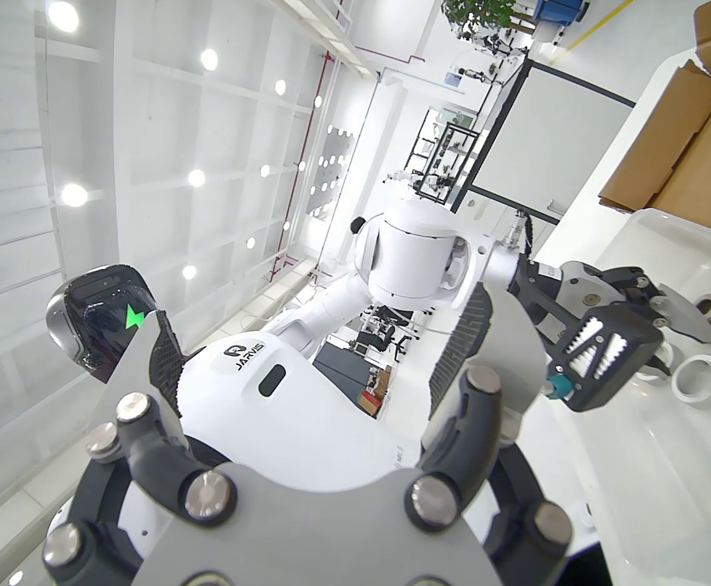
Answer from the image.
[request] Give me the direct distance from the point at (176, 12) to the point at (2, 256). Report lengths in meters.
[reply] 3.507
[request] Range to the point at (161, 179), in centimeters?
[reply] 402.2
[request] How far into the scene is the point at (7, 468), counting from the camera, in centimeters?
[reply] 368.8
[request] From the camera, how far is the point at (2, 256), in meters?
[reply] 2.825
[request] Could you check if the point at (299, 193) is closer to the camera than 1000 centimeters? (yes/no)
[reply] Yes.
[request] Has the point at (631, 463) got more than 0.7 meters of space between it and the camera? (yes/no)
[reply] No.
